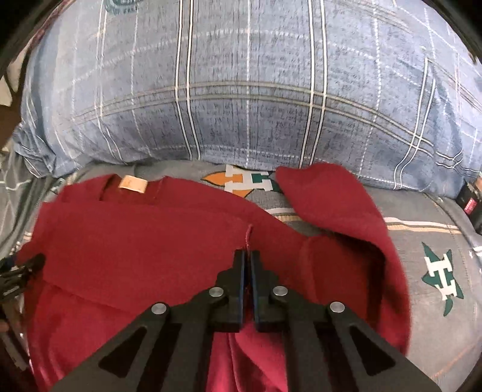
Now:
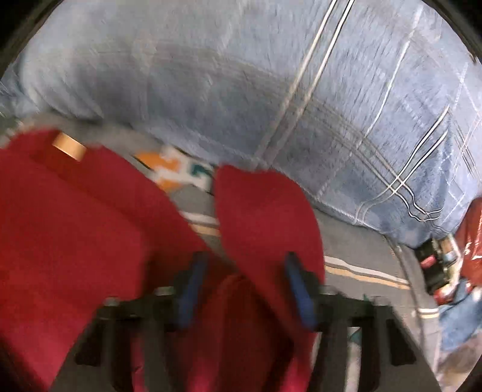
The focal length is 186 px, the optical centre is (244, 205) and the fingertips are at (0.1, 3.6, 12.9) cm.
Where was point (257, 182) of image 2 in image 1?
[310, 174]
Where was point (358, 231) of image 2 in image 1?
[400, 194]
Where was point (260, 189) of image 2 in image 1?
[313, 178]
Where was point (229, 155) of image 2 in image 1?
[280, 160]
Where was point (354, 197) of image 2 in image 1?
[387, 164]
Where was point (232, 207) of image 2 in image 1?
[299, 196]
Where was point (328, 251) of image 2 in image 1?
[383, 213]
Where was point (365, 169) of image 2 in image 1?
[387, 137]
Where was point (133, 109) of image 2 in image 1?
[184, 143]
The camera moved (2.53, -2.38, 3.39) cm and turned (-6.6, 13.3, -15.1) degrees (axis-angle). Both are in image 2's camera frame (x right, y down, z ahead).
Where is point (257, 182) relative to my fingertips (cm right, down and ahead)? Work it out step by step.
Match in image 1: (310, 174)
Lens distortion: too large to triangulate
Estimated depth ≈ 17.3 cm
Right of the camera = (x - centre x) · depth / focal length = (257 - 244) · 17.3 / 186 = 1.2 cm
Down from the camera = (y - centre y) · depth / focal length = (182 - 205) · 17.3 / 186 = -2.1 cm
From the fingertips = (right, down, depth) - fingertips = (1.2, -2.1, 17.3) - (0.1, 3.6, 12.9) = (1.1, -5.7, 4.4) cm
Between the fingers? no
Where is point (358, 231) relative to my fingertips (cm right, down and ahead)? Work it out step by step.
Match in image 1: (400, 194)
Lens distortion: too large to triangulate
Estimated depth ≈ 21.7 cm
Right of the camera ≈ 15.4 cm
Down from the camera ≈ 3.5 cm
From the fingertips = (right, down, depth) - fingertips = (15.4, 3.5, 21.7) - (0.1, 3.6, 12.9) = (15.3, -0.1, 8.8) cm
Between the fingers? no
